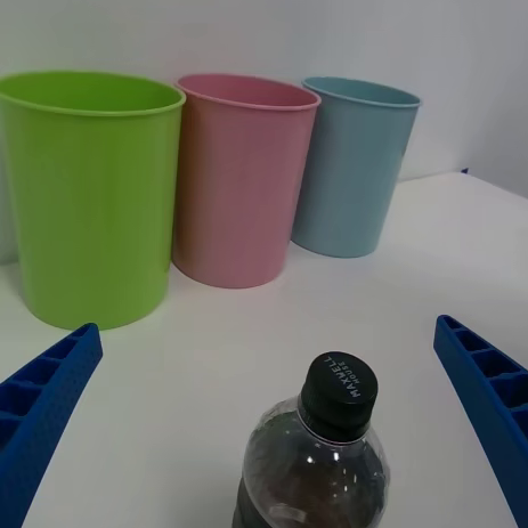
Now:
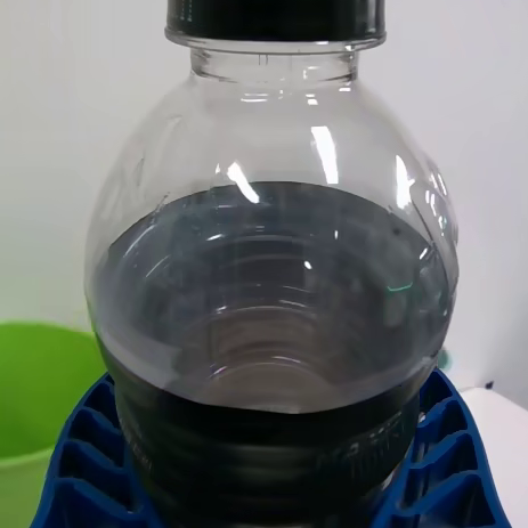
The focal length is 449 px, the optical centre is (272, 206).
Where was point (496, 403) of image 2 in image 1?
[468, 179]
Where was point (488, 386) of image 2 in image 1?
[464, 171]
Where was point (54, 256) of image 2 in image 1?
[102, 13]
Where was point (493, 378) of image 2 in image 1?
[468, 165]
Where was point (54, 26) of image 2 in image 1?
out of view
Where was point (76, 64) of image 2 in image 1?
out of view
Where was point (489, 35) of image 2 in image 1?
out of view
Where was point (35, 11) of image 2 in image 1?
out of view
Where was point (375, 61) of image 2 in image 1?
out of view
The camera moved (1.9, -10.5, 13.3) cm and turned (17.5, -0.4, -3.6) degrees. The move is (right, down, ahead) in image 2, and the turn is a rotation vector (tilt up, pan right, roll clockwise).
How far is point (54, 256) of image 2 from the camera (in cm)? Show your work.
Same point in image 1: (102, 13)
Lens distortion: small
Corrected for the turn = (102, 13) rotated by (-17.5, 0.4, 3.6) degrees = (126, 152)
Parallax in y = 152 − 256 = -104 px
Pixels from centre = 152 − 206 = -54 px
Depth = (focal length × move down − pixels from centre × move ahead) / parallax = (449 × (-10.5) − (-54) × 13.3) / (-104) = (-4714.5 − (-718.2)) / (-104) = -3996.3 / (-104) = 38.4 cm
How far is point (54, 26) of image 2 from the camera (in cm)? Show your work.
Same point in image 1: out of view, so can't triangulate
Depth ≈ 34.2 cm
